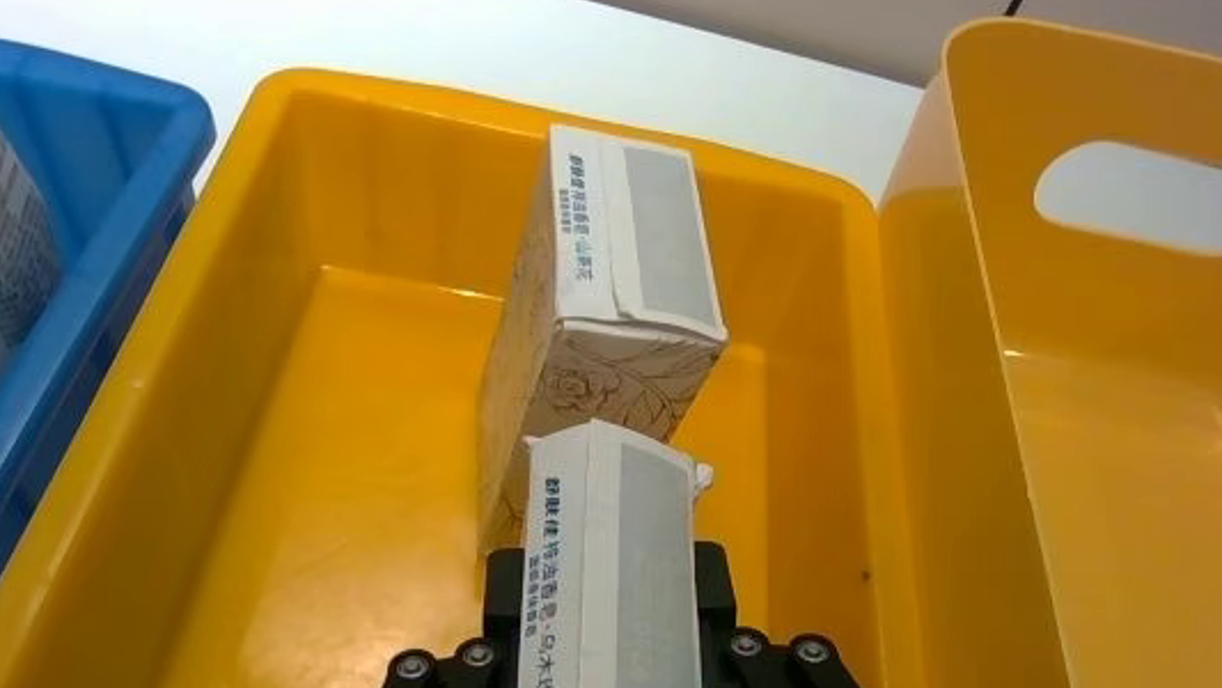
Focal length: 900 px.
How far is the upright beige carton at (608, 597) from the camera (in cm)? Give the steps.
Physical size ≈ 2.9 cm
Edges: (521, 597), (695, 597)
Size in the image = 695 − 521 = 174 px
Depth = focal length × physical size ÷ size in the image = 900 × 2.9 ÷ 174 = 15.0 cm
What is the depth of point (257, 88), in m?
0.245
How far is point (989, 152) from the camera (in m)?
0.274
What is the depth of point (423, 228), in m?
0.281
